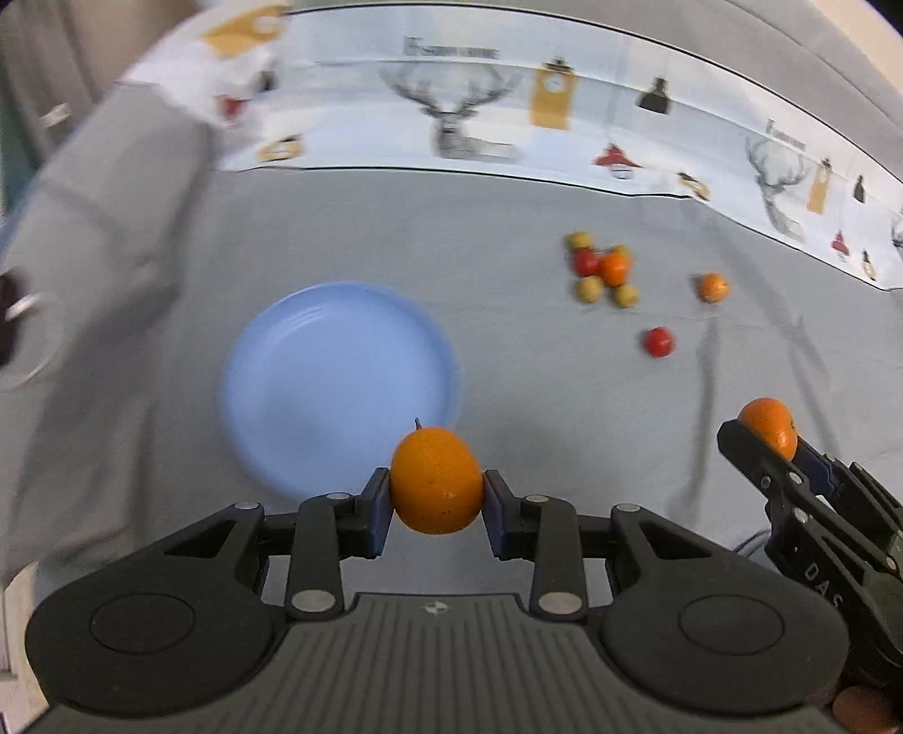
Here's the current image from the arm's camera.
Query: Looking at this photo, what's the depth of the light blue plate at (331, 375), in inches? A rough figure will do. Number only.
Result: 14
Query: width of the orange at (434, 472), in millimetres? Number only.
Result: 31
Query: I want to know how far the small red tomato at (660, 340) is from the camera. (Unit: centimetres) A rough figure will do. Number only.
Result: 39
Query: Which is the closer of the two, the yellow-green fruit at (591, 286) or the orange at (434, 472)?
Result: orange
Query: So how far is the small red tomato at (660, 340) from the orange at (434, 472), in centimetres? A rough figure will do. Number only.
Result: 35
